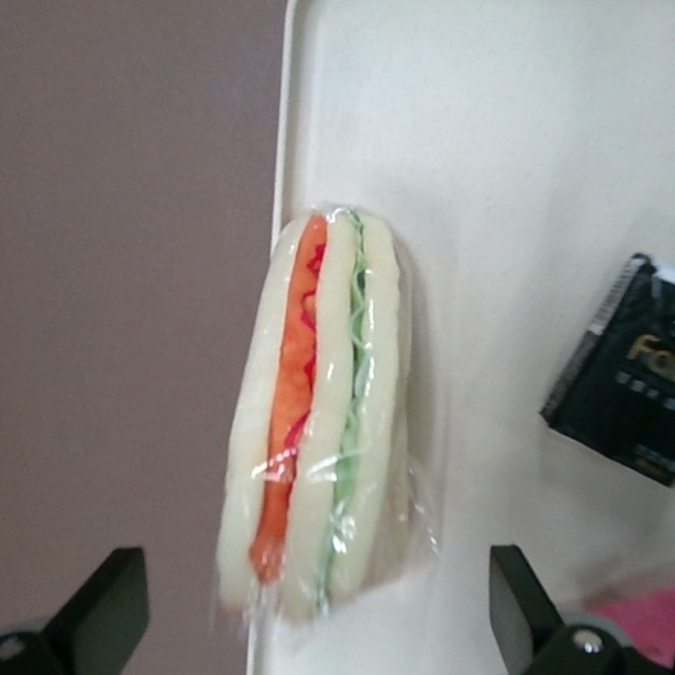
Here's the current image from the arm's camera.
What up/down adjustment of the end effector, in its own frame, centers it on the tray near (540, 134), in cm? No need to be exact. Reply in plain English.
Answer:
For the arm to point straight at the tray near (540, 134), its up/down shift in gripper coordinates is 13 cm up.
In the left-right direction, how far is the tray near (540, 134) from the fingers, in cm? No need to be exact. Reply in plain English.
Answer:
Measured left/right from the fingertips, the tray near (540, 134) sits 8 cm to the right.
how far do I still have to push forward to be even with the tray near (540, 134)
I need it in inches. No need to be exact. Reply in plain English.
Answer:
The approach-axis offset between the TCP and the tray near (540, 134) is 3 in.
